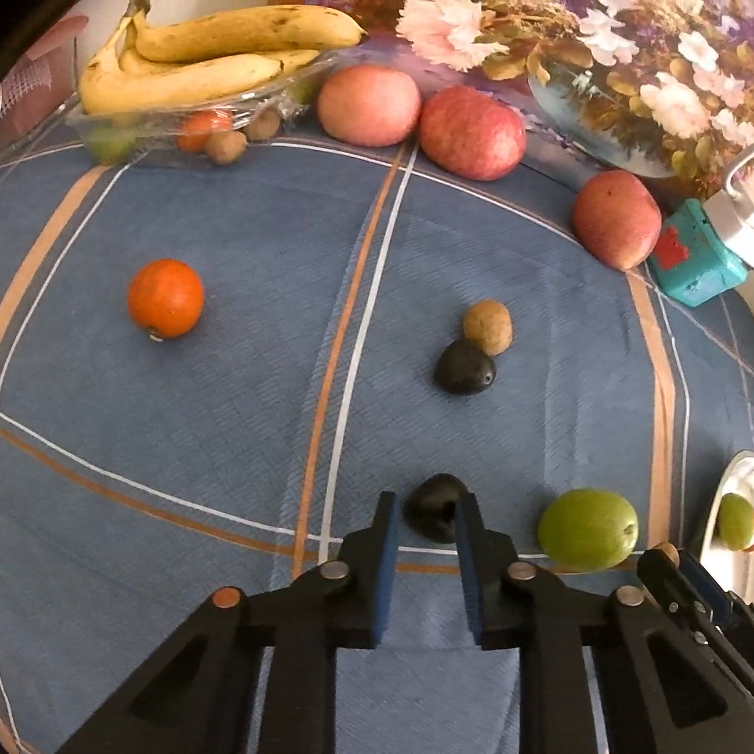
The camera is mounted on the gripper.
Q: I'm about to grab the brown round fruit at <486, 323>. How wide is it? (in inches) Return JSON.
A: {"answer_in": 1.0}
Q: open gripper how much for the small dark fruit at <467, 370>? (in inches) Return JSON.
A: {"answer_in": 1.0}
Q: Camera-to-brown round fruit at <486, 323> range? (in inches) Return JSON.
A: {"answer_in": 6.4}
